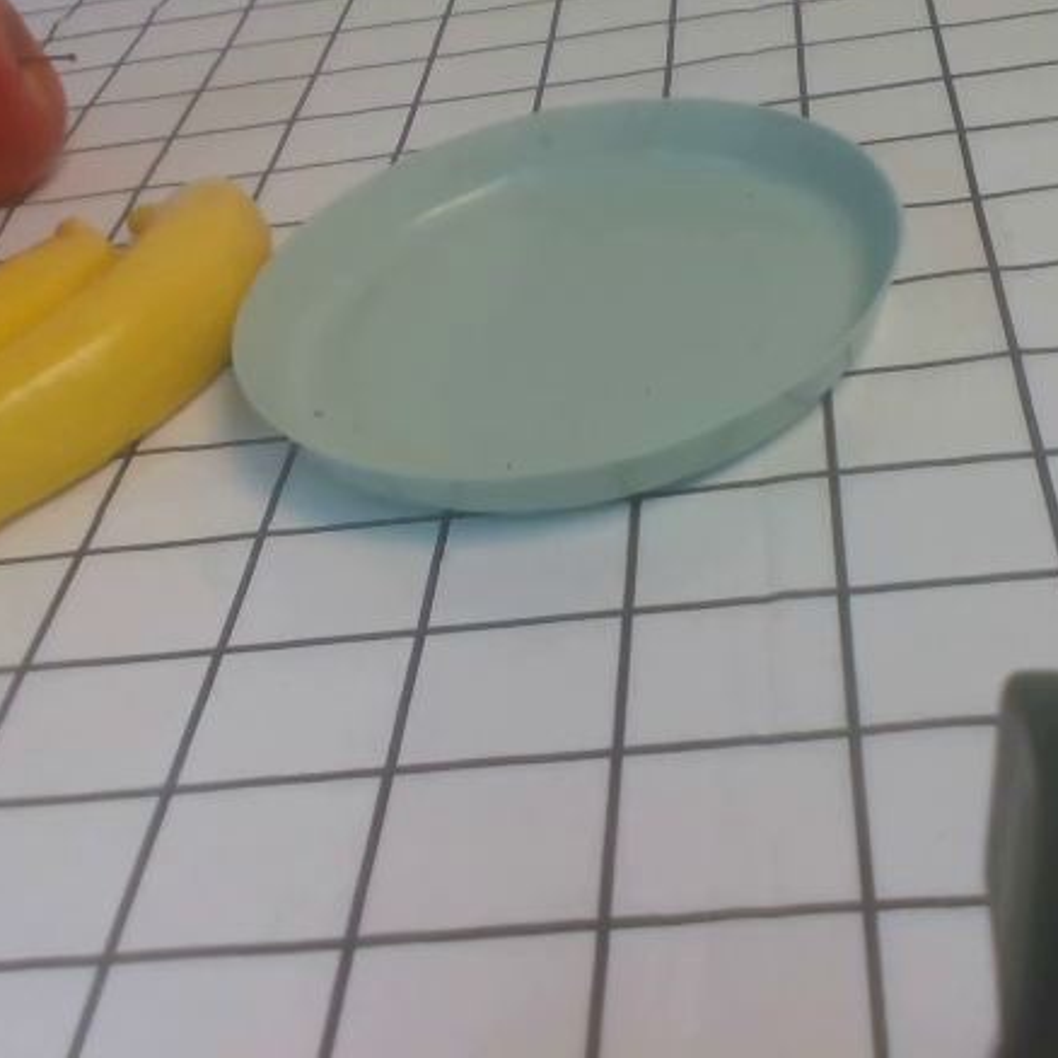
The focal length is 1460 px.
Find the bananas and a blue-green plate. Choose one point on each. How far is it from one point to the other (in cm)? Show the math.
Bananas: at (54, 370), depth ≈ 39.8 cm
Blue-green plate: at (573, 298), depth ≈ 44.1 cm
Difference in the image plane ≈ 13.9 cm
Depth difference = 44.1 − 39.8 = 4.3 cm
Total distance = √(difference in the image plane² + depth difference²) = √(13.9² + 4.3²) = 14.5 cm
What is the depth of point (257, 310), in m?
0.433
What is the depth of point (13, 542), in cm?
40.1
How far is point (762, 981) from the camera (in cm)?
26.0
